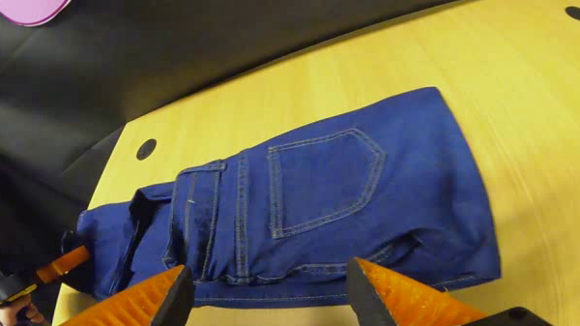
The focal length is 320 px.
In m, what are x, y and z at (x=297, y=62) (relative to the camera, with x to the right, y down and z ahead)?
(0.015, -0.201, 0.524)

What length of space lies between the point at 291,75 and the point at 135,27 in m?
0.291

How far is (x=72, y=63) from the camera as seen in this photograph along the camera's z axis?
0.473 m

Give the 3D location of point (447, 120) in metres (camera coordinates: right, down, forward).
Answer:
(0.164, -0.046, 0.290)

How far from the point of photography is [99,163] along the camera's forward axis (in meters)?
0.708

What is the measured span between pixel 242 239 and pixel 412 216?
0.534 ft

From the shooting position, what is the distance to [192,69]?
530mm

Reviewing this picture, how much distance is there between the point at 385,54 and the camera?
1.464ft

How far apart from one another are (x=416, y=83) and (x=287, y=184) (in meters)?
0.236

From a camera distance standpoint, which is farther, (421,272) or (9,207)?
(9,207)

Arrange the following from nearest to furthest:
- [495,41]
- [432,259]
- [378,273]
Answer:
[378,273] < [432,259] < [495,41]

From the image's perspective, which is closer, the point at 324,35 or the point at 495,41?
the point at 495,41

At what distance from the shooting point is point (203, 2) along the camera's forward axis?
419 millimetres

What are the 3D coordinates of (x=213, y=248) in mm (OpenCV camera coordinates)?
(-77, 100, 302)

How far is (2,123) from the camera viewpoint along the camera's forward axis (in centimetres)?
55.1

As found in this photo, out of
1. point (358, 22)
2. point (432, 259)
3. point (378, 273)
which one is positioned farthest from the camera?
point (358, 22)

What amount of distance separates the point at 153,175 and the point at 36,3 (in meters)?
0.440

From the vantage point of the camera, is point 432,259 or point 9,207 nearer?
point 432,259

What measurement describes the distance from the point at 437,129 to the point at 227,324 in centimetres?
30.3

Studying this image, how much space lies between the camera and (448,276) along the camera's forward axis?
214 millimetres

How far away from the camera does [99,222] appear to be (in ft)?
1.439

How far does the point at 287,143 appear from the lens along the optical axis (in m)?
0.360

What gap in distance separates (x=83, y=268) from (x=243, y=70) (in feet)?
1.592
